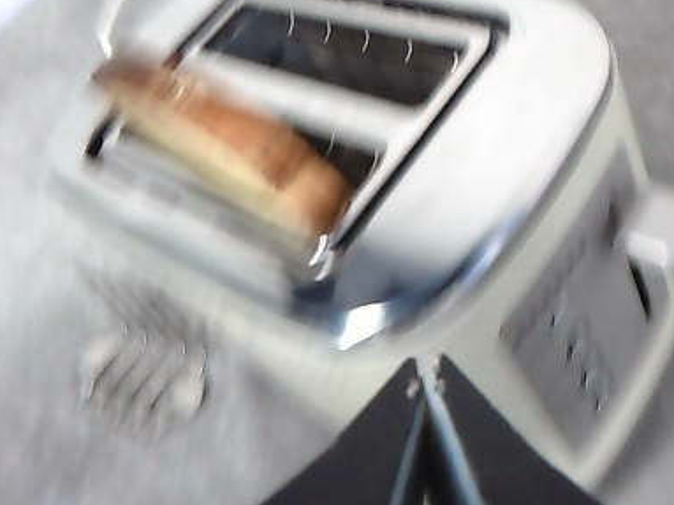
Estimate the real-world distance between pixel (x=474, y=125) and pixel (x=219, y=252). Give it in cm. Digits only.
9.7
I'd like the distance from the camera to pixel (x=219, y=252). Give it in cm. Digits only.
27.9
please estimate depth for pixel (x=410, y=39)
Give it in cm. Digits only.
30.1
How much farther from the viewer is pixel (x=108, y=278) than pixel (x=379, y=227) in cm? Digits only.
35.0
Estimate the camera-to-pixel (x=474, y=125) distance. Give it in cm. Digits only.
25.4
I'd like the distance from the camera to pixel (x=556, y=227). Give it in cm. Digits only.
24.4
